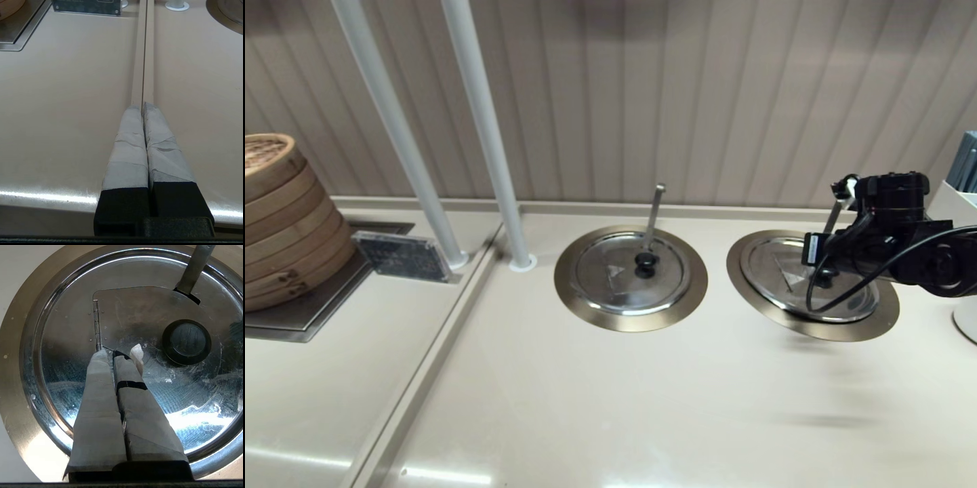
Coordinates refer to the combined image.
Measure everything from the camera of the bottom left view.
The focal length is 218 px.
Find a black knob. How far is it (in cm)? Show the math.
Position in the image: (187, 342)
Edge pixels: (162, 342), (211, 342)
Apparent span = 211 - 162 = 49 px
Physical span ≈ 4.1 cm
Distance = focal length * physical span / apparent span = 218 * 4.1 / 49 = 18.2 cm
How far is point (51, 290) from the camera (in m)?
0.230
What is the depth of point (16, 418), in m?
0.204
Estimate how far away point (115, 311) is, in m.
0.222
